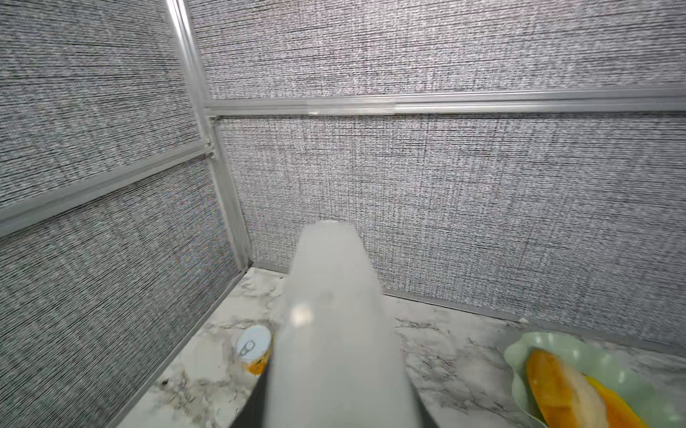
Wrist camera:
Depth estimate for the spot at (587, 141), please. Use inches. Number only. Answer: 15.6
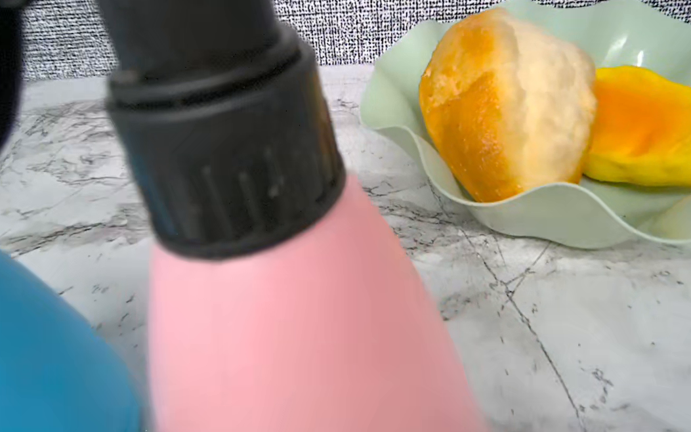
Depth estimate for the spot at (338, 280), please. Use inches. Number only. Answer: 2.9
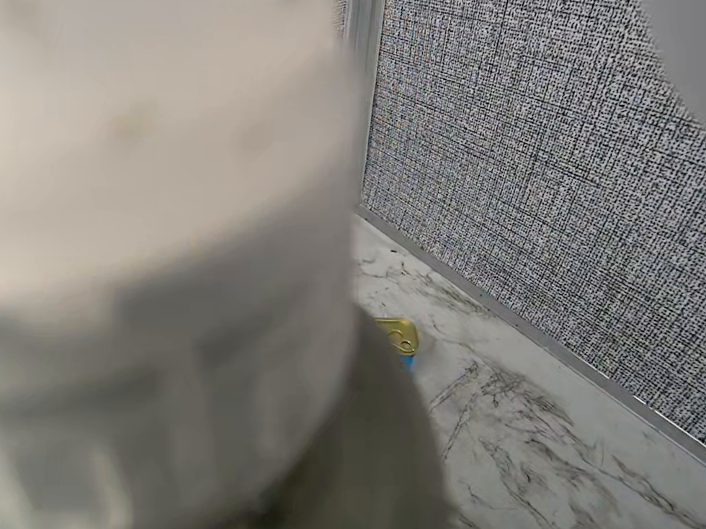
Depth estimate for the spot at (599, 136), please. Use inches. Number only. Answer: 23.7
